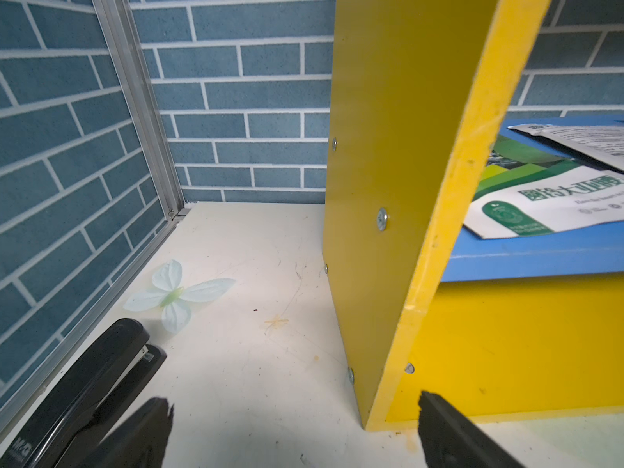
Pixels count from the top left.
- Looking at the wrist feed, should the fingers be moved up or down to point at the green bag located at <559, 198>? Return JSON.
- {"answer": "up"}
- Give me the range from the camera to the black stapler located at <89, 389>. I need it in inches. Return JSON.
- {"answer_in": 6.9}
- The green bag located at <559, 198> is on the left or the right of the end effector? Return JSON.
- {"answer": "right"}
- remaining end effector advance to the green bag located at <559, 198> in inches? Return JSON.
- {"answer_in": 2.2}
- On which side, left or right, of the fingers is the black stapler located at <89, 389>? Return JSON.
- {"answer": "left"}
